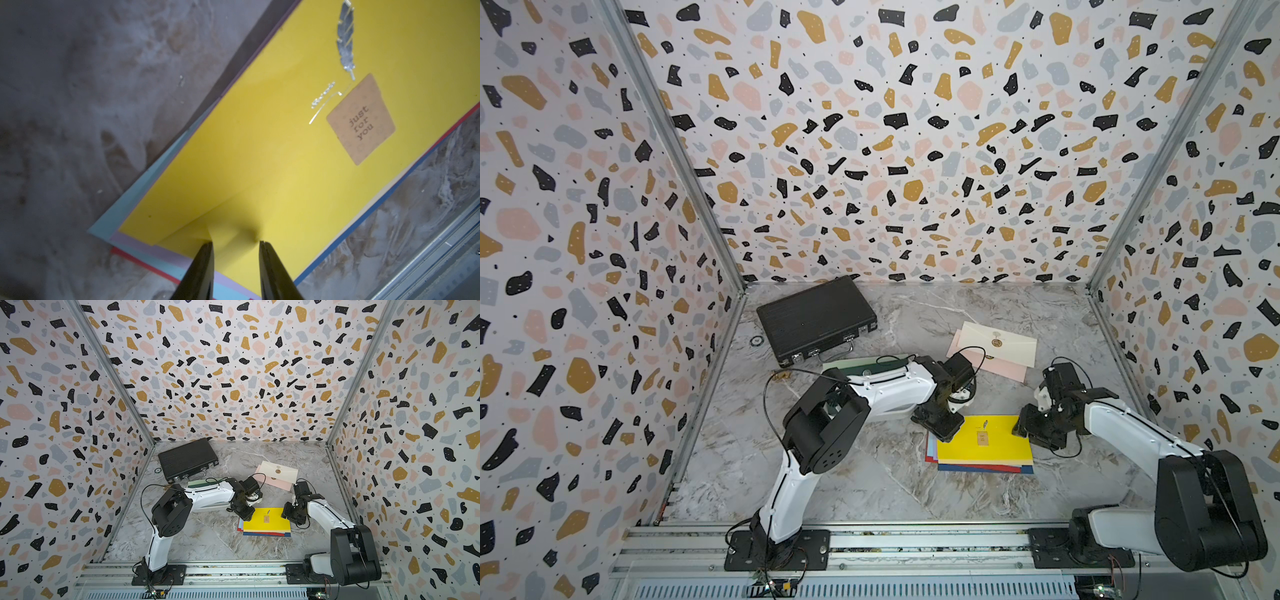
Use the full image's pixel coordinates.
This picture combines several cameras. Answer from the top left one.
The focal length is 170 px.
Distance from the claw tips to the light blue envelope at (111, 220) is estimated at 2.6 inches.
